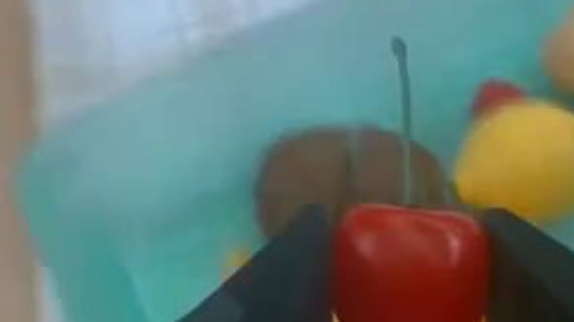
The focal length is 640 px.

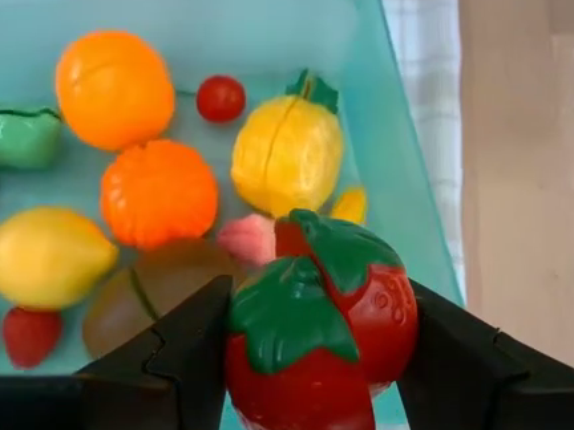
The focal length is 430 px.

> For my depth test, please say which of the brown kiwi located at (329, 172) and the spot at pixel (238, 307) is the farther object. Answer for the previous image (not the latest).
The brown kiwi located at (329, 172).
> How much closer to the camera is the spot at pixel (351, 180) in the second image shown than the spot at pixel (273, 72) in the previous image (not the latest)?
7.0 cm.
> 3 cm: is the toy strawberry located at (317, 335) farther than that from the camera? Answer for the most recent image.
Yes.
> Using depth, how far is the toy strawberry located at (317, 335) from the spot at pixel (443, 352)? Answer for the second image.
Roughly 2.2 cm.
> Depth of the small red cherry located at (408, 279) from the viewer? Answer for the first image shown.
Roughly 8.7 cm.
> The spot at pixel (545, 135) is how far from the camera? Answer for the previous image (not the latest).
Roughly 20.7 cm.
